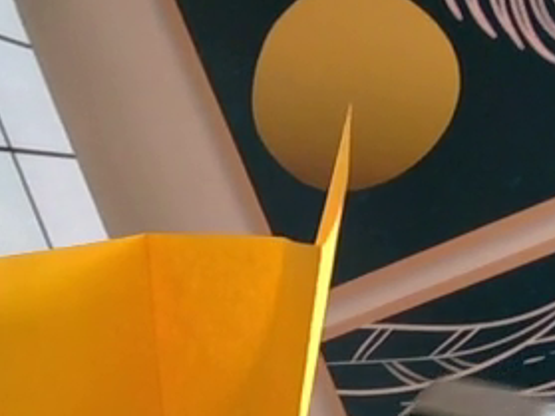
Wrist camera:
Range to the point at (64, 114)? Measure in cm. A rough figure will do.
In camera coordinates, the point at (64, 114) has a depth of 70 cm.
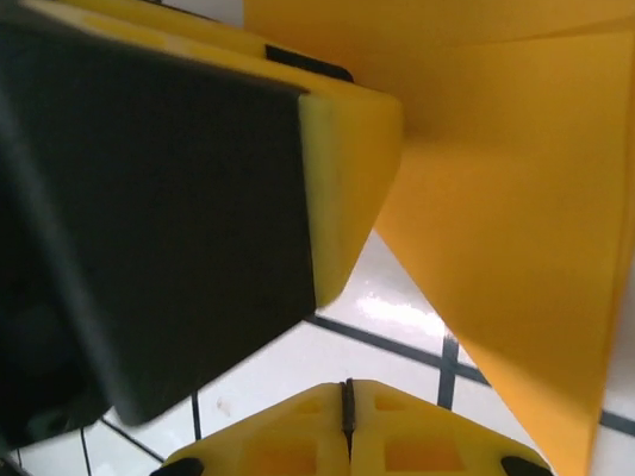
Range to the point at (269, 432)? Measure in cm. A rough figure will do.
In camera coordinates, the point at (269, 432) has a depth of 7 cm.
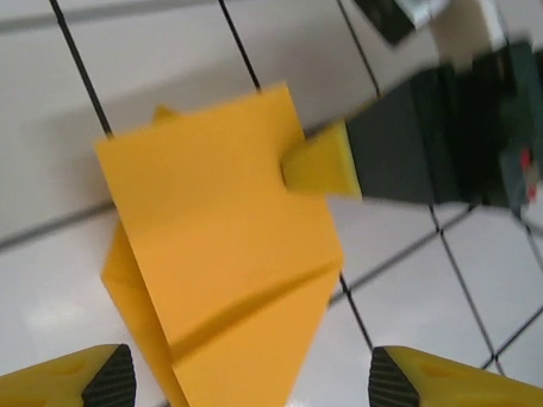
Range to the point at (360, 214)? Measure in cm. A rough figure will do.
In camera coordinates, the point at (360, 214) has a depth of 31 cm.
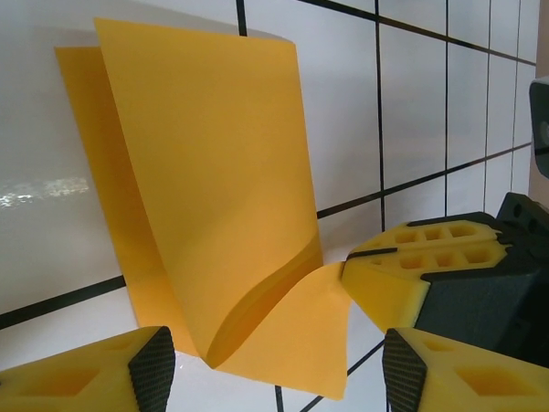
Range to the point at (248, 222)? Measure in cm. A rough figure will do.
In camera coordinates, the point at (248, 222) has a depth of 15 cm.
